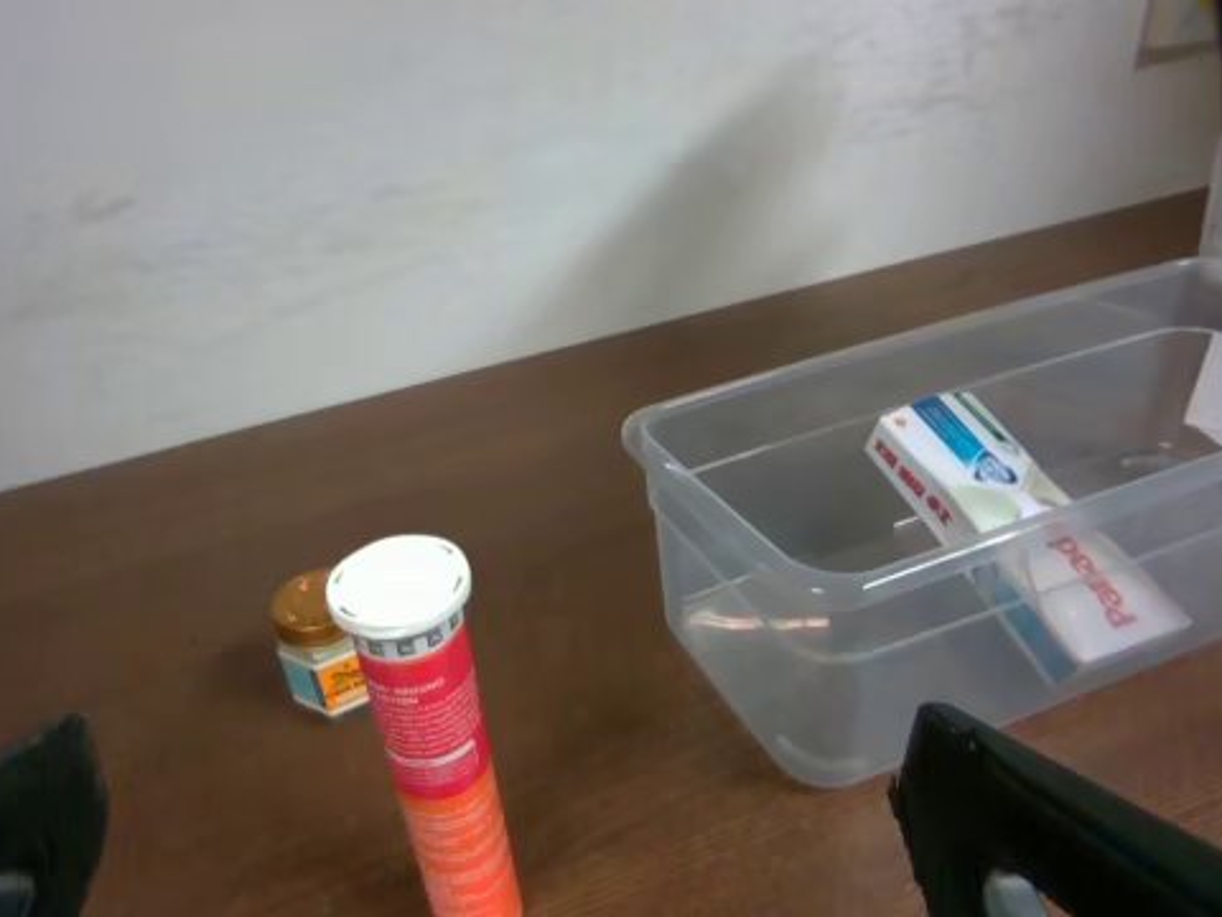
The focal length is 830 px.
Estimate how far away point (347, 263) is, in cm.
59.2
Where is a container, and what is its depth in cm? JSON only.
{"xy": [1144, 370], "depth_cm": 40.6}
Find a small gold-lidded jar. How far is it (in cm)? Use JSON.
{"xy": [316, 648], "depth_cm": 33.2}
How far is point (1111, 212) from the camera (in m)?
0.77
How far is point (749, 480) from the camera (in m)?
0.36
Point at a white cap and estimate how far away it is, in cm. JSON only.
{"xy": [400, 582], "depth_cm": 18.4}
